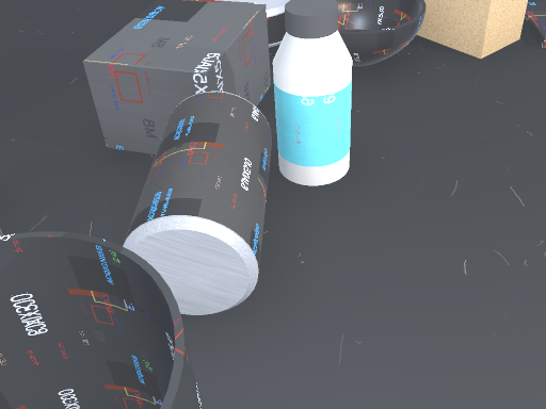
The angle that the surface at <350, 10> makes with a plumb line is 35°.
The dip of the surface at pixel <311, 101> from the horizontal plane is 90°.
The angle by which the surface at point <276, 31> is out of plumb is 0°.
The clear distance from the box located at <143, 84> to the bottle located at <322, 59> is 3.9 cm.
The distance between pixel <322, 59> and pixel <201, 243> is 13.3 cm.
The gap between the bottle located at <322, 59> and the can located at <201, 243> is 0.7 cm.
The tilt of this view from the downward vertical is 51°.
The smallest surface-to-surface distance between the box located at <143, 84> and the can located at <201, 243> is 1.4 cm.
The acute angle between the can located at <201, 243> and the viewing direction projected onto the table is 6°.
